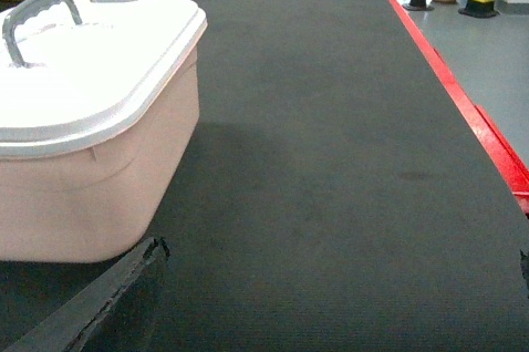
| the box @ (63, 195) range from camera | 31.7 centimetres |
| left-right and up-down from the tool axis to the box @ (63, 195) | Left: 18.3 centimetres, down: 11.6 centimetres |
